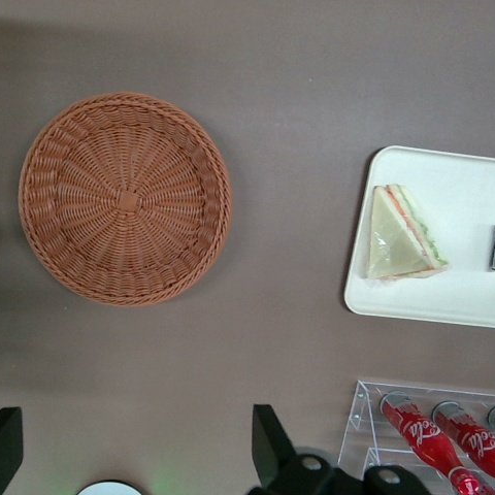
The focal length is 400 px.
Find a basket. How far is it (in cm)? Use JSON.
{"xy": [126, 190], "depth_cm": 59.0}
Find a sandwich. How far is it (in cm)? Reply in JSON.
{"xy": [403, 250], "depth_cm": 59.8}
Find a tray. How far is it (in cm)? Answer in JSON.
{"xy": [465, 193], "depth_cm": 61.0}
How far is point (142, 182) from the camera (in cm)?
58.8
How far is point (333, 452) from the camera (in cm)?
70.1
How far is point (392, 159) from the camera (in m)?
0.60
